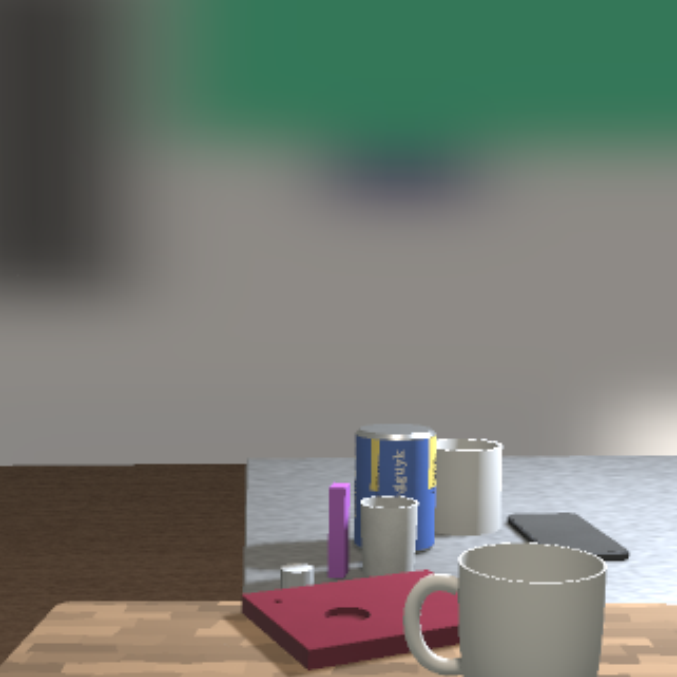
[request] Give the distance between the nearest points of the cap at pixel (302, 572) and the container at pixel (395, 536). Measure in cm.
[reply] 5.3
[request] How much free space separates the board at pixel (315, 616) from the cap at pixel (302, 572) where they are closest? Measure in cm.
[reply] 2.7
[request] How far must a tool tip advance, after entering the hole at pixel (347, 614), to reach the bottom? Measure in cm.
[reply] 0.6
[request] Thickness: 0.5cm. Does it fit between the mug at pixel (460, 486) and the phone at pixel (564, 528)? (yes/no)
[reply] yes
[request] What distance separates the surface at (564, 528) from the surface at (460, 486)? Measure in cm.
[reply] 10.9
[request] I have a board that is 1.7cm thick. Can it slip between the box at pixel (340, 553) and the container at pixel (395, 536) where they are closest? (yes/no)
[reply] no
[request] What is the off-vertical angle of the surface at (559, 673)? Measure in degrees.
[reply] 5
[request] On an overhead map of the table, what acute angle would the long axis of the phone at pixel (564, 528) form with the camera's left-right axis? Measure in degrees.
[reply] 84
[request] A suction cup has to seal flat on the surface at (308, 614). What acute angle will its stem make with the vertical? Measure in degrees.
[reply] 0
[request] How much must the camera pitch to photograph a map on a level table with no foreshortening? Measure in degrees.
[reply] 86
